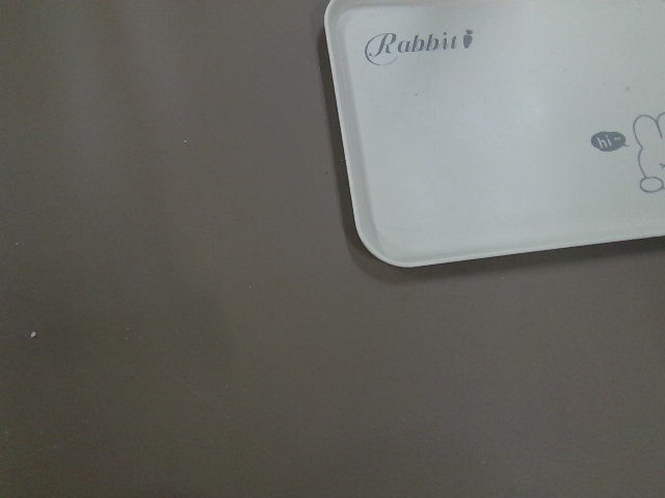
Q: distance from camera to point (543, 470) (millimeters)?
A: 302 mm.
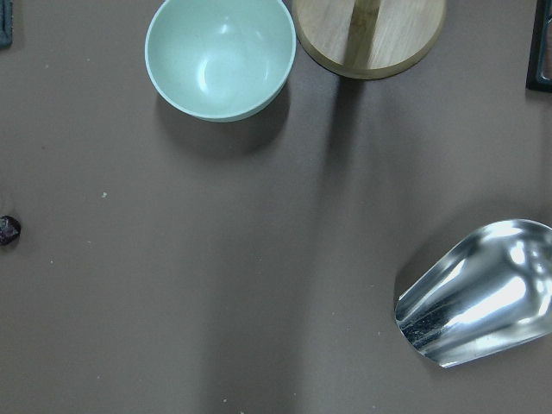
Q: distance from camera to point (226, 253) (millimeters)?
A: 380 mm.
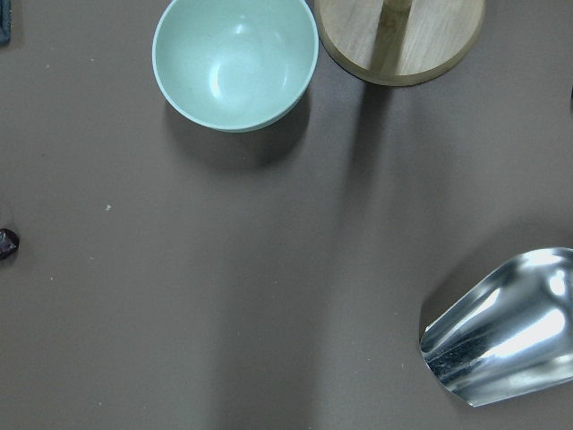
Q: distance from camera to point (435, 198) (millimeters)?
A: 354 mm.
